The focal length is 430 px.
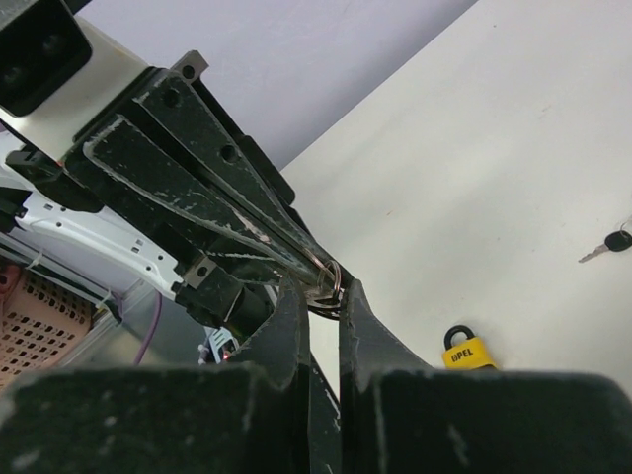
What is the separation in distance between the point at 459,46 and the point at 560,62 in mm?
199

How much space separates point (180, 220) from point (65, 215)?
0.356 meters

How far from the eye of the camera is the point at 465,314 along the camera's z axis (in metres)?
0.470

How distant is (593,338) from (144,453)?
458mm

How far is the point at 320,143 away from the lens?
814 mm

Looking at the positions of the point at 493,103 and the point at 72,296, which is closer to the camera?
the point at 493,103

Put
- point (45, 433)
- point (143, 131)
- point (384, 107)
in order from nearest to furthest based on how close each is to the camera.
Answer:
point (45, 433) → point (143, 131) → point (384, 107)

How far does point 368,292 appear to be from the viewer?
21.97 inches

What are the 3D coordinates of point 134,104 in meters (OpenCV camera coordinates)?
(-0.076, -0.056, 0.182)

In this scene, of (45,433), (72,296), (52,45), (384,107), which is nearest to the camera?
(45,433)

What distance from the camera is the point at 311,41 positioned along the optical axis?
2.512 feet

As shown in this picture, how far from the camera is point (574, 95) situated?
0.562 meters

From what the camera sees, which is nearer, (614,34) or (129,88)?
(129,88)

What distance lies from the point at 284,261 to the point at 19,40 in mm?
122

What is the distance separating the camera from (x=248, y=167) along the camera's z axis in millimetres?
190

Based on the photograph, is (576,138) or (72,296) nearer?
(576,138)

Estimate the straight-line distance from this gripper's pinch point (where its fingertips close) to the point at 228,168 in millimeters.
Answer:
74

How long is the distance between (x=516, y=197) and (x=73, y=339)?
827 millimetres

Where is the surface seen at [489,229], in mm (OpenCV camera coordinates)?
(213, -9, 516)

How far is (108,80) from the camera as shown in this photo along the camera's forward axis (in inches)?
7.27

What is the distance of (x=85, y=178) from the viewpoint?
7.15 inches

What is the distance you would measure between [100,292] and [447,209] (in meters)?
0.662

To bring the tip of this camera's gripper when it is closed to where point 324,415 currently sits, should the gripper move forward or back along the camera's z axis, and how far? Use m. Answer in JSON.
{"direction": "back", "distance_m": 0.057}

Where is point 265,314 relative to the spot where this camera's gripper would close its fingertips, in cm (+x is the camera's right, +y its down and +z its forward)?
(-7.5, 9.2, 45.5)

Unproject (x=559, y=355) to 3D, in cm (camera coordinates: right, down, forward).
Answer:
(23.3, 11.4, 39.6)

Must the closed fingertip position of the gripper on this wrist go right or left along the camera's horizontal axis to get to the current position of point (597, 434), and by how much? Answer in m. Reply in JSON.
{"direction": "right", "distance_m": 0.016}

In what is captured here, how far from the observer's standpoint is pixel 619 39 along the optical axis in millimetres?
576
